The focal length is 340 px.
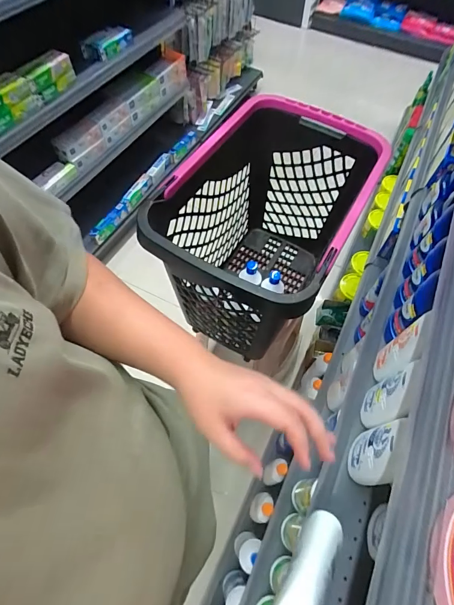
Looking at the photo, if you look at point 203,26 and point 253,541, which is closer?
point 253,541

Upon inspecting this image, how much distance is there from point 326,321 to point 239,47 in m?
1.866

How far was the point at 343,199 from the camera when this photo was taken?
96.1cm

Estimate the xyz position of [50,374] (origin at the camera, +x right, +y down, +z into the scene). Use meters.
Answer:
(-0.110, 0.045, 0.215)

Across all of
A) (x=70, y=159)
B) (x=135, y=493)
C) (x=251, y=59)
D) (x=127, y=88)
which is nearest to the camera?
(x=135, y=493)

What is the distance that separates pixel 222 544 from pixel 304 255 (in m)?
1.002

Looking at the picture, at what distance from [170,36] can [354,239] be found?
130.6 centimetres

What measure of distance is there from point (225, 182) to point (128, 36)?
2.717 ft

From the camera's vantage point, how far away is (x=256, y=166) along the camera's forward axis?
1.023 metres

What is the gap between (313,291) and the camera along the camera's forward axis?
0.569m

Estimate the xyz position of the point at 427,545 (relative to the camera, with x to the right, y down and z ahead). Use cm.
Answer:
(15.0, 18.0, 24.7)

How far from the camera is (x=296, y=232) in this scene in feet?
3.774

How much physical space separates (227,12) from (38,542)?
2.195 metres

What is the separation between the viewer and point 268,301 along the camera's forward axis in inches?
22.65

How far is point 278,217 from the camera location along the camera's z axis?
1143mm

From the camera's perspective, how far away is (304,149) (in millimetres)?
927

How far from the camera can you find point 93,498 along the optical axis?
0.235 m

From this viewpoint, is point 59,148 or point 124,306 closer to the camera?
point 124,306

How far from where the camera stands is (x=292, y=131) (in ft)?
2.955

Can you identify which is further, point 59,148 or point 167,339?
point 59,148

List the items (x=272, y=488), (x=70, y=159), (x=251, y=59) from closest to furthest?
(x=272, y=488) → (x=70, y=159) → (x=251, y=59)

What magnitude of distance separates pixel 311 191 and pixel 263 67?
6.295 ft

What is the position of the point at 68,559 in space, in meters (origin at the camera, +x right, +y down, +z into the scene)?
(-0.097, 0.157, 0.211)
